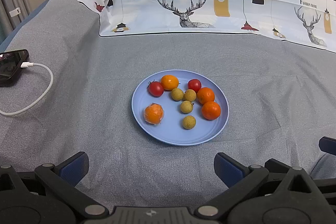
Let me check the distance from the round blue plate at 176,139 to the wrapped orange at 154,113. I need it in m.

Approximately 0.061 metres.

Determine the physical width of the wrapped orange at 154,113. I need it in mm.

Approximately 36 millimetres.

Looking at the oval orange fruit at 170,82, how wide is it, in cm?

Approximately 3.7 centimetres.

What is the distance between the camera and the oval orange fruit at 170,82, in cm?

Approximately 40.0 centimetres.

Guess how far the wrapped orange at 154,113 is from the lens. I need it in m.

Approximately 0.341 metres.

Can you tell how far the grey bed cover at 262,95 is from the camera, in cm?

Approximately 40.5 centimetres.

